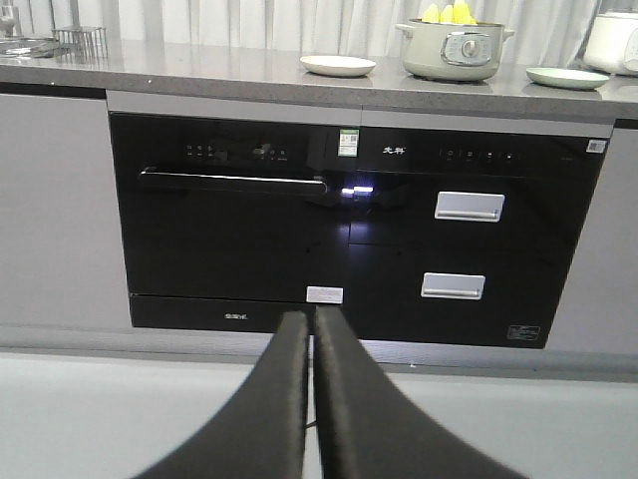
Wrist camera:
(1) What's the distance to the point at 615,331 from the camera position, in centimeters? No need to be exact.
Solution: 139cm
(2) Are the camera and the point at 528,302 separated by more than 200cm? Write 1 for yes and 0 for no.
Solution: 0
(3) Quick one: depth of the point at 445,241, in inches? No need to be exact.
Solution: 50in
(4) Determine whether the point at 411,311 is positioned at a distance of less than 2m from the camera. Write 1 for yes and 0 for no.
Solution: 1
